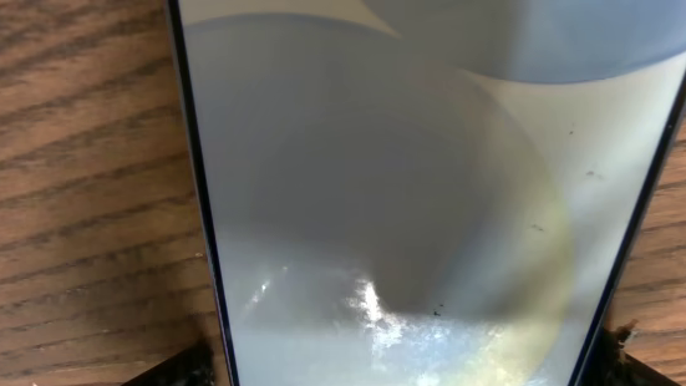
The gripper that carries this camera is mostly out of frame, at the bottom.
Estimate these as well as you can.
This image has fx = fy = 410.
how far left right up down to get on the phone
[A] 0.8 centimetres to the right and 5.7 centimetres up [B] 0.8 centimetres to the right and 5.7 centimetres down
A
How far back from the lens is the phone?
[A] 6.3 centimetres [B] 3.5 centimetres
A
